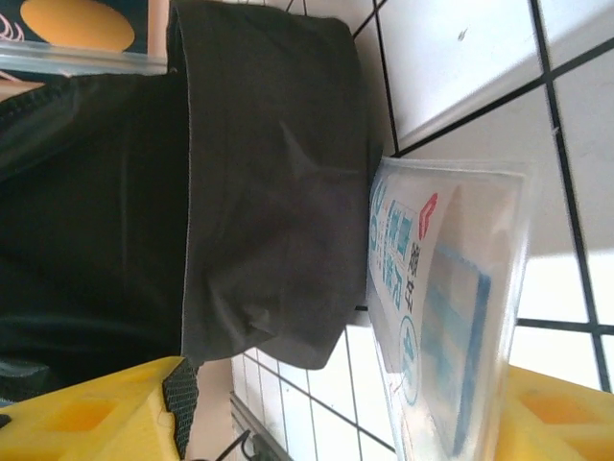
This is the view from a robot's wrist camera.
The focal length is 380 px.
distance from camera to the surface at [265, 121]	192 mm.
measured depth of the surface at [457, 139]	197 mm.
the surface at [350, 296] behind the surface at [594, 293] (depth)	88 mm.
the surface at [53, 140] range from camera	258 mm.
true distance the surface at [265, 121] to the surface at [409, 149]	93 mm.
viewer distance to the surface at [559, 366]	154 mm.
